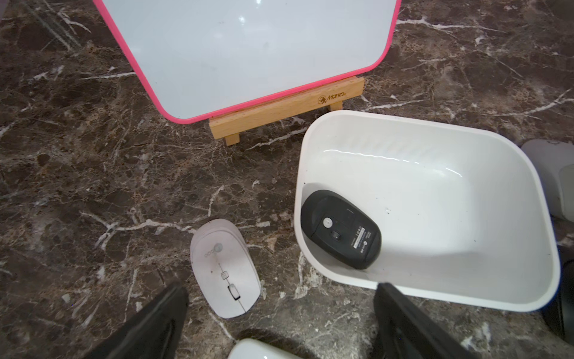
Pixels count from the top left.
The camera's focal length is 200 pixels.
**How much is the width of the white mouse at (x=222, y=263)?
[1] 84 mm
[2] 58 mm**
2

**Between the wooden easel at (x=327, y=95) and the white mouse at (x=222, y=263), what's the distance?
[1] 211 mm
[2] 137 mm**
1

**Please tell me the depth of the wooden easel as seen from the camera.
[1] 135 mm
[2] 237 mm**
2

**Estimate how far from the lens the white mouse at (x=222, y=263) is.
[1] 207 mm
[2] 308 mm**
1

